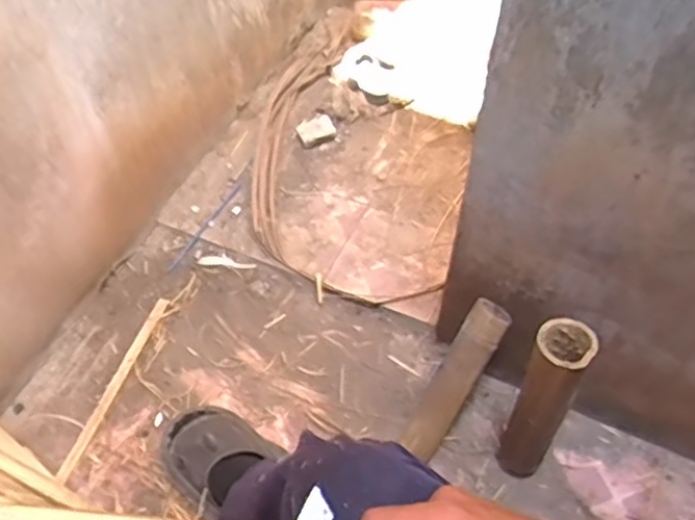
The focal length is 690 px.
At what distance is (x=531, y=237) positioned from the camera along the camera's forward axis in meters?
0.84

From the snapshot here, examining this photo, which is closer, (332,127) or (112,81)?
(112,81)

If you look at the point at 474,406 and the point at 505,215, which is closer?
the point at 505,215

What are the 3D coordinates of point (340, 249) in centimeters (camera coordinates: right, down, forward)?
(-1.2, -2.0, 123.8)

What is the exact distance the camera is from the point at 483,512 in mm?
432

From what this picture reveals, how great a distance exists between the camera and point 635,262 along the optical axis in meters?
0.80

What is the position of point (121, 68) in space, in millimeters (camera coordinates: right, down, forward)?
(-351, -298, 1072)

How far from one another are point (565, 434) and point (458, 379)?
0.21 metres

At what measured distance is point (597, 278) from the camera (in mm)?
844

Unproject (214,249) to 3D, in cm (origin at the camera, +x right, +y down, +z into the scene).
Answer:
(-24.1, -2.0, 125.6)

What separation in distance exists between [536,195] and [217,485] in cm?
56.2

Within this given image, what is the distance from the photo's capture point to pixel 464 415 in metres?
1.06

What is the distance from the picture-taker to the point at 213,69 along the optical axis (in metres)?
1.32

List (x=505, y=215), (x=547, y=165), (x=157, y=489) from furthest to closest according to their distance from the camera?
(x=157, y=489) → (x=505, y=215) → (x=547, y=165)

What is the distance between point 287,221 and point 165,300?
26.2cm

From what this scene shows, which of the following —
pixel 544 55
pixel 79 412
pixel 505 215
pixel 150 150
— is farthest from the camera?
pixel 150 150

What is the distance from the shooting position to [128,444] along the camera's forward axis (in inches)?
41.11

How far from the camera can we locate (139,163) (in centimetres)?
119.9

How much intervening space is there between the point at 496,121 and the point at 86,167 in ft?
2.16

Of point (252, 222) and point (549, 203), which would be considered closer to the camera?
point (549, 203)

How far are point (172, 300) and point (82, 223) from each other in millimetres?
197

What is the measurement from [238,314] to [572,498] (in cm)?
59.8

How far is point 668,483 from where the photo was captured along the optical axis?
1.00m
